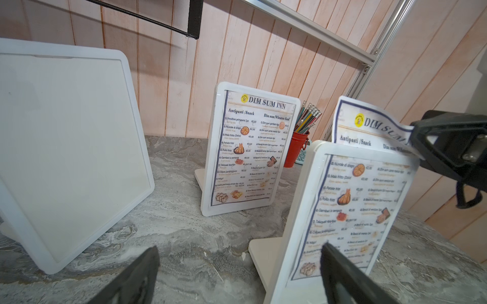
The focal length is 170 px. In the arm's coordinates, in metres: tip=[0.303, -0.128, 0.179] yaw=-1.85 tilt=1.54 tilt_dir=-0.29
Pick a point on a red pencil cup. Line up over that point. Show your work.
Red pencil cup: pixel (300, 139)
Spot straight below the gripper: below the picture
Gap right in the picture ≈ 0.197 m
Gap up in the picture ≈ 0.390 m
Picture right, in the arm's axes = (cos(yaw), sin(yaw)) = (cos(-1.85), sin(-1.85)) = (-0.276, -0.961)
Picture up, in the arm's axes = (-sin(yaw), cos(yaw)) = (0.961, -0.276)
Move = gap right × picture right + gap up × picture up = 0.197 × (-0.276, -0.961) + 0.390 × (0.961, -0.276) = (0.320, -0.297) m
New position = tip + move = (0.303, -0.128) + (0.320, -0.297) = (0.623, -0.425) m
Length of the move = √(0.320² + (-0.297)²) = 0.437 m
Already lined up (within 0.02 m)? 0.437 ≥ 0.02, so no
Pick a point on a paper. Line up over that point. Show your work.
Paper: pixel (366, 127)
Spot straight below the gripper: below the picture
Gap right in the picture ≈ 0.116 m
Gap up in the picture ≈ 0.104 m
Picture right, in the arm's axes = (cos(yaw), sin(yaw)) = (cos(-1.85), sin(-1.85)) = (-0.276, -0.961)
Picture up, in the arm's axes = (-sin(yaw), cos(yaw)) = (0.961, -0.276)
Move = gap right × picture right + gap up × picture up = 0.116 × (-0.276, -0.961) + 0.104 × (0.961, -0.276) = (0.068, -0.140) m
New position = tip + move = (0.303, -0.128) + (0.068, -0.140) = (0.371, -0.268) m
Length of the move = √(0.068² + (-0.140)²) = 0.156 m
Already lined up (within 0.02 m)? 0.156 ≥ 0.02, so no
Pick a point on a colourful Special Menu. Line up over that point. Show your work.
Colourful Special Menu: pixel (256, 124)
Spot straight below the gripper: below the picture
Gap right in the picture ≈ 0.025 m
Gap up in the picture ≈ 0.202 m
Picture right, in the arm's axes = (cos(yaw), sin(yaw)) = (cos(-1.85), sin(-1.85)) = (-0.276, -0.961)
Picture up, in the arm's axes = (-sin(yaw), cos(yaw)) = (0.961, -0.276)
Move = gap right × picture right + gap up × picture up = 0.025 × (-0.276, -0.961) + 0.202 × (0.961, -0.276) = (0.187, -0.080) m
New position = tip + move = (0.303, -0.128) + (0.187, -0.080) = (0.490, -0.208) m
Length of the move = √(0.187² + (-0.080)²) = 0.203 m
Already lined up (within 0.02 m)? 0.203 ≥ 0.02, so no
